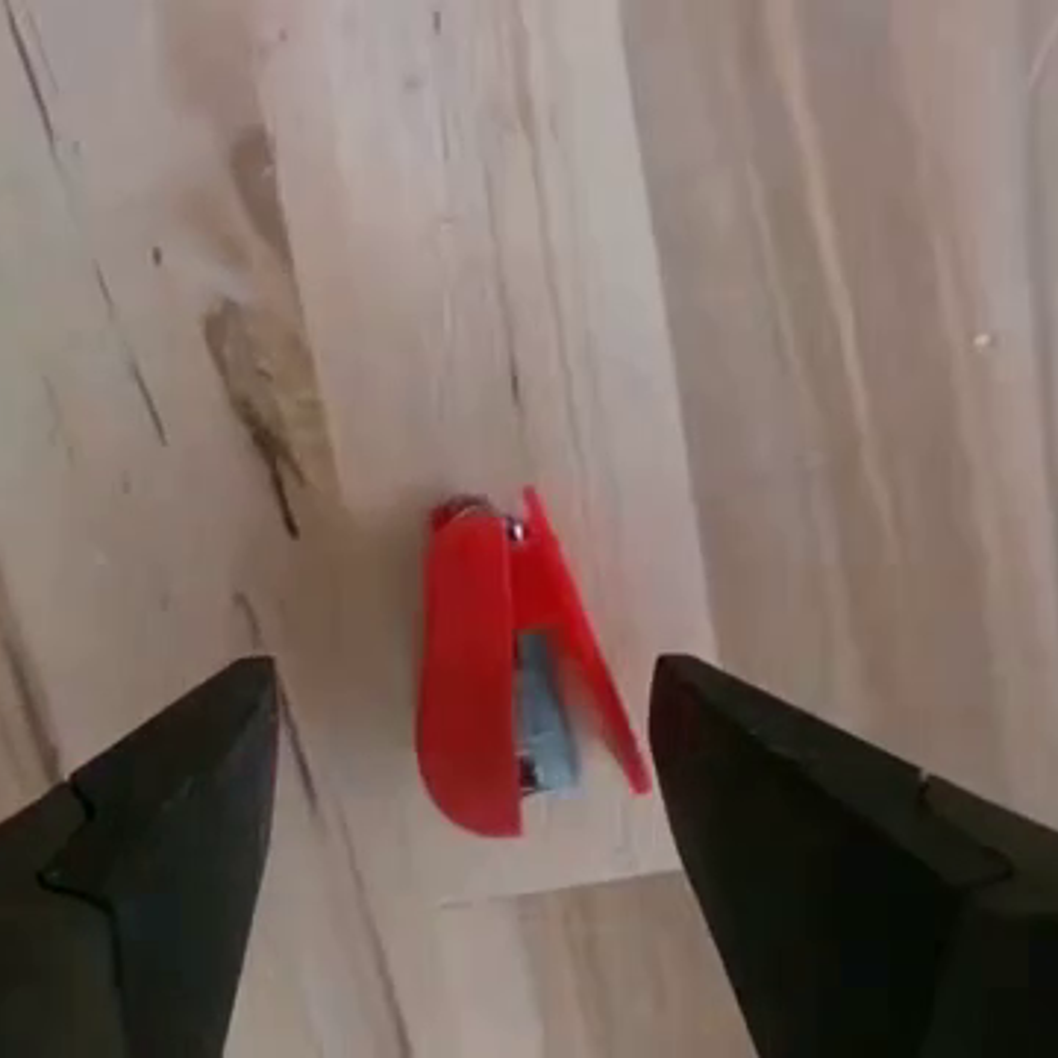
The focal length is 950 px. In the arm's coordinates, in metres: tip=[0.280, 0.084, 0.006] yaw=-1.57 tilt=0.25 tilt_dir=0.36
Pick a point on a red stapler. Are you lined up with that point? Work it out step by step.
Red stapler: at (509, 648)
Where the gripper would land: (483, 691)
Error right in the image ≈ 0.004 m
Error up in the image ≈ 0.004 m
Image right, in the arm's axes = (cos(yaw), sin(yaw)) = (cos(-1.57), sin(-1.57)) = (0.001, -1.000)
Image up, in the arm's axes = (-sin(yaw), cos(yaw)) = (1.000, 0.001)
Move = error right × image right + error up × image up = 0.004 × (0.001, -1.000) + 0.004 × (1.000, 0.001) = (0.004, -0.004) m
New position = tip + move = (0.280, 0.084) + (0.004, -0.004) = (0.284, 0.080) m
Distance to move = √(0.004² + (-0.004)²) = 0.006 m
Lined up (within 0.02 m)? 0.006 < 0.02, so yes
